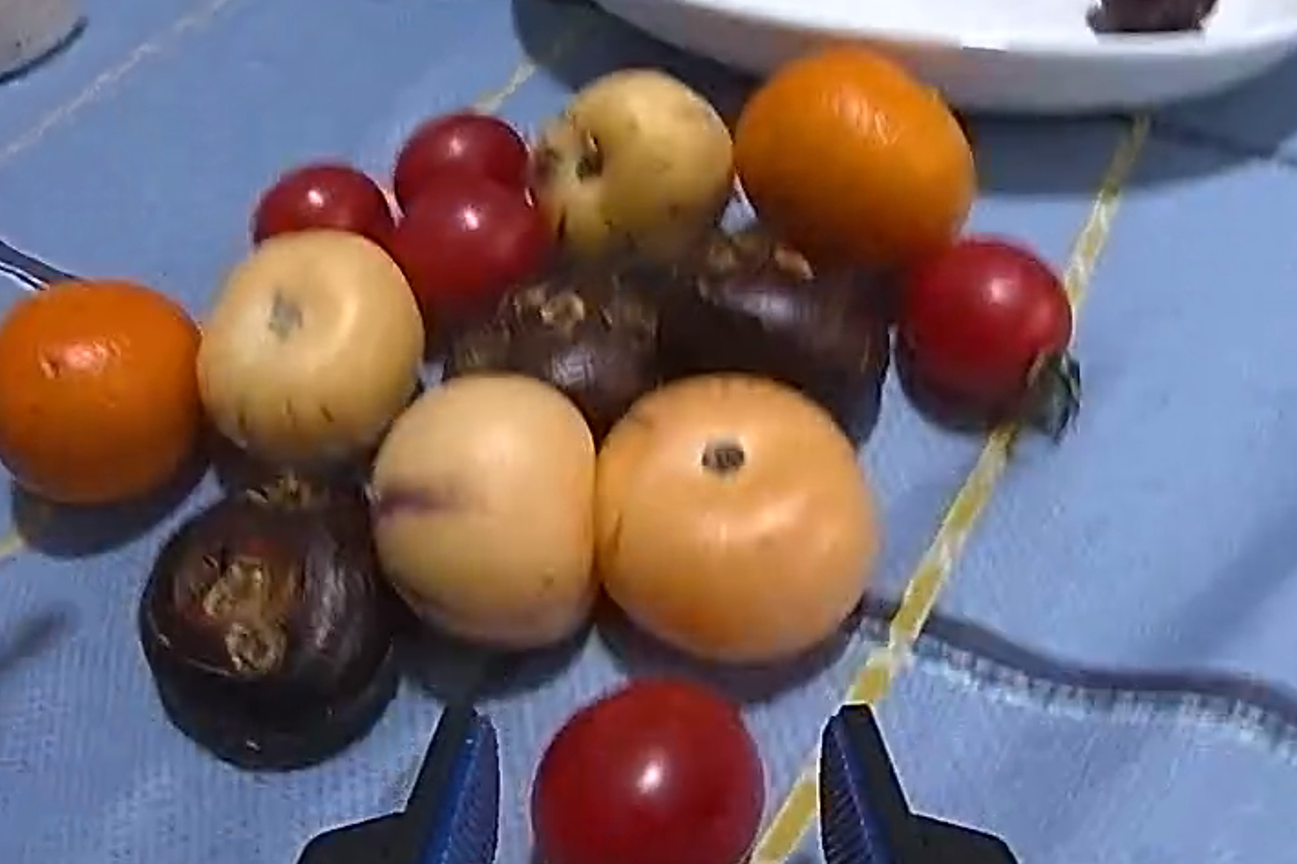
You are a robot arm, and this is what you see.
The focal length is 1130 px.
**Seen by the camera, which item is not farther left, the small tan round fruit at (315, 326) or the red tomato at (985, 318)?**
the red tomato

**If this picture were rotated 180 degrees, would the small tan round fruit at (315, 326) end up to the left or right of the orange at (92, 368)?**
left

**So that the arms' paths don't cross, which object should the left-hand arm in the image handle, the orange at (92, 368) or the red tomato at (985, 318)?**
the orange

